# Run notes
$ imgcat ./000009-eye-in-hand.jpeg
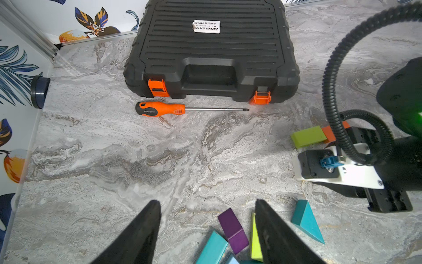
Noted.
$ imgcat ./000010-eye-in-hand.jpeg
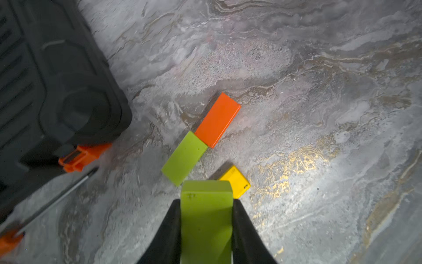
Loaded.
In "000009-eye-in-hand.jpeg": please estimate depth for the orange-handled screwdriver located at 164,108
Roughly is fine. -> Looks like 33 centimeters.
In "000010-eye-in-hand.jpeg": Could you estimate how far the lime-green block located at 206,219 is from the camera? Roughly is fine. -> Maybe 8 centimeters.
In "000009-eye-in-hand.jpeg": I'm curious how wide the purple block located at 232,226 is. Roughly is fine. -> I'd say 3 centimeters.
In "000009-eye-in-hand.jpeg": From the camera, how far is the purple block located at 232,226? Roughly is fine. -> About 24 centimeters.
